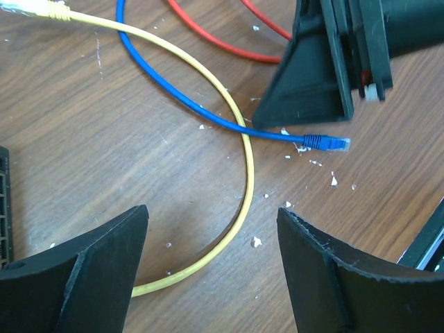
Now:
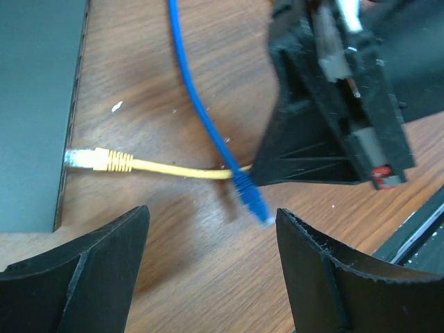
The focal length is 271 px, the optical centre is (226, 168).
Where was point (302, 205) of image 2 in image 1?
[265, 285]
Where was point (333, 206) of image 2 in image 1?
hidden
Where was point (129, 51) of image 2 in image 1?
[53, 192]
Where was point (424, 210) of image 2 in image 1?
[419, 244]
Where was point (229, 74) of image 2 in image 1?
[159, 178]
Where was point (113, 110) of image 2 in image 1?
hidden
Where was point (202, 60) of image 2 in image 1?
[128, 174]
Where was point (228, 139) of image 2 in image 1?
[170, 244]
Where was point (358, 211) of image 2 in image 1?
hidden
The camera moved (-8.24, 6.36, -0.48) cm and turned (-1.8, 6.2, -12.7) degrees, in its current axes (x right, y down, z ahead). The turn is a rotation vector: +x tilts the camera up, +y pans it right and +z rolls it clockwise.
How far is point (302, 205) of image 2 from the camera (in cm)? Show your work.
Same point in image 1: (265, 285)
Lens distortion: small
Without the rotation = (265, 285) rotated by (1.8, -6.2, 12.7) degrees = (210, 277)
Shift in x = 210 - 302 = -92 px
Pixels from centre = 210 - 226 = -16 px
Depth = (focal length * move right - pixels from centre * move ahead) / shift = (271 * (-8.24) - (-16) * (-0.48)) / (-92) = (-2233.04 - 7.68) / (-92) = -2240.72 / (-92) = 24.4 cm
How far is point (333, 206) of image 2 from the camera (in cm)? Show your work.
Same point in image 1: hidden, so can't triangulate
Depth by eye: about 26.0 cm
